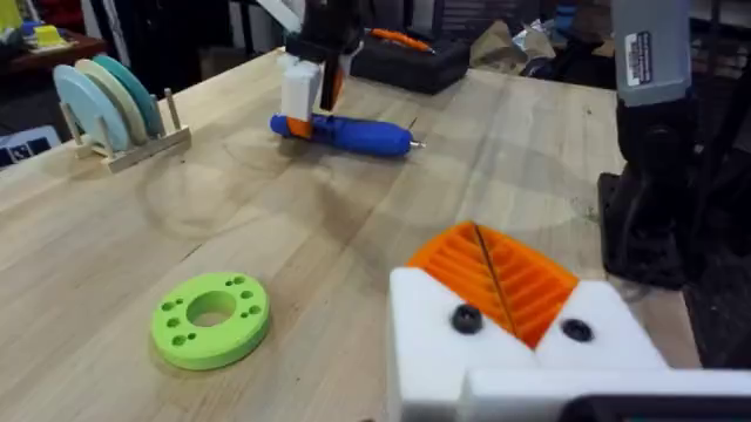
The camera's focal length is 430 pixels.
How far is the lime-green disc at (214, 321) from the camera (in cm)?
32.3
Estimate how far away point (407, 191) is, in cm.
52.6
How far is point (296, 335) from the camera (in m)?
0.34
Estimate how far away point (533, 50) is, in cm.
160.8
